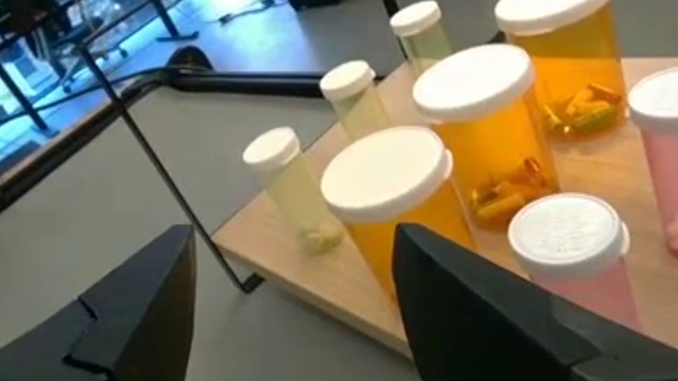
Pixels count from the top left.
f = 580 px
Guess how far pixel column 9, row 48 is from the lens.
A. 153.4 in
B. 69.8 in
A. 153.4 in
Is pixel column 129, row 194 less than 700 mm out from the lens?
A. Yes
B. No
A. Yes
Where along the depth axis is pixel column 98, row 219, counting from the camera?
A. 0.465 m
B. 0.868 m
A. 0.465 m
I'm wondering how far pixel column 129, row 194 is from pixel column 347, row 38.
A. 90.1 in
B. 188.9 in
A. 90.1 in
